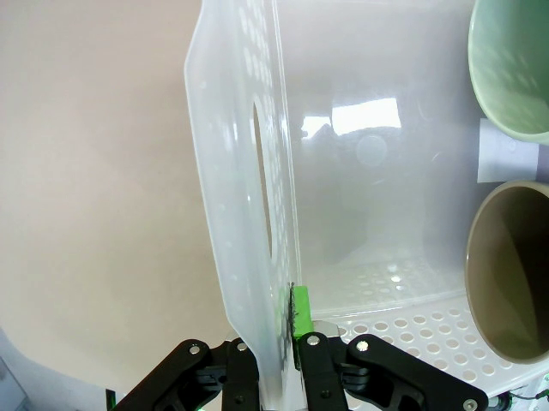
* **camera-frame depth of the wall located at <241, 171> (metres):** 0.07
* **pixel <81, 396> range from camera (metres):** 0.32
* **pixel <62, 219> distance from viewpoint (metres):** 0.21
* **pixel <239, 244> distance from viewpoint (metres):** 0.08
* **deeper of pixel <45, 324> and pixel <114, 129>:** pixel <45, 324>
